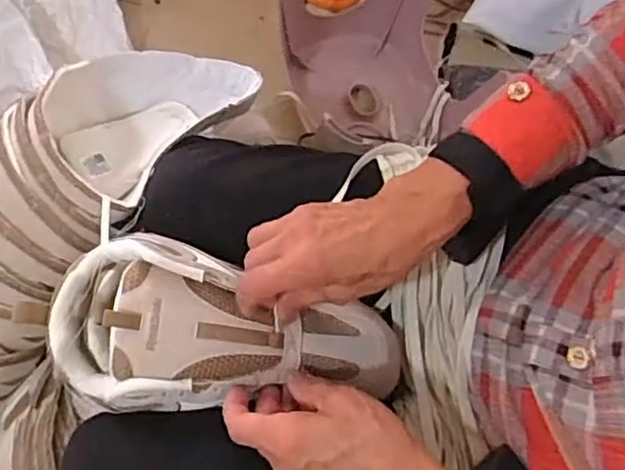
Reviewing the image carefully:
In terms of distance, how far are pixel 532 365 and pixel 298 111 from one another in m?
0.64

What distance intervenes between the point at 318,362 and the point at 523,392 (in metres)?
0.13

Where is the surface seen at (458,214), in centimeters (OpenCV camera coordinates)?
(8.8, -1.3, 39.8)

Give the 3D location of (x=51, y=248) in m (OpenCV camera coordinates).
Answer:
(-0.218, 0.011, 0.509)

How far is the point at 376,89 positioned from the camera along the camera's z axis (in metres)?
1.01

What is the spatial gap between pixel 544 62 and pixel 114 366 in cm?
33.9

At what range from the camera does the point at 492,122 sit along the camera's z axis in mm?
397

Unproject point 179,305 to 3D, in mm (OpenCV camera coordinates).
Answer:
(-91, 47, 427)

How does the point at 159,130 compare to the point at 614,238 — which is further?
the point at 159,130

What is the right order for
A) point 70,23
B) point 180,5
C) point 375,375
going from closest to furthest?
point 375,375
point 70,23
point 180,5

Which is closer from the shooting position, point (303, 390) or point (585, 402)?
point (585, 402)

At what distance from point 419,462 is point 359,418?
39 millimetres

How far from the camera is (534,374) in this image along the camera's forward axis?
399 mm

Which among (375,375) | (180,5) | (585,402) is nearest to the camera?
(585,402)

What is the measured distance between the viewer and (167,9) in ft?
3.39

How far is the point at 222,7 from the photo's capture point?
1067 mm

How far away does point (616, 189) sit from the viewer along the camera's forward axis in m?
0.45

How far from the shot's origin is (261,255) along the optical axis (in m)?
0.40

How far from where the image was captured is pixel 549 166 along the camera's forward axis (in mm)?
404

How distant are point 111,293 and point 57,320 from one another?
0.138 ft

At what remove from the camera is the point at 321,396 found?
15.78 inches

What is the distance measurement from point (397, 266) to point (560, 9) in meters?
0.80

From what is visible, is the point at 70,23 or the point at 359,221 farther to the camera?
the point at 70,23
